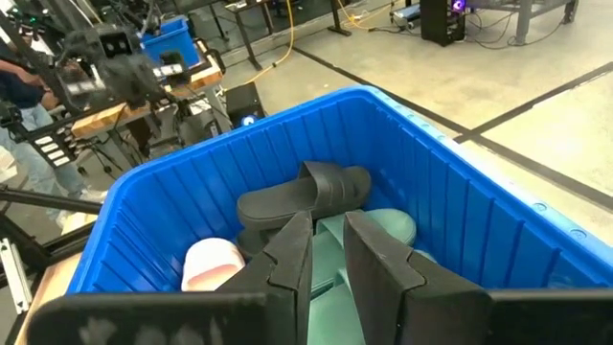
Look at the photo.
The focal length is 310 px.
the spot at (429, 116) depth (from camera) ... 2.3 m.
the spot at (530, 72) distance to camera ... 2.4 m.
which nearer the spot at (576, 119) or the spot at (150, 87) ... The spot at (150, 87).
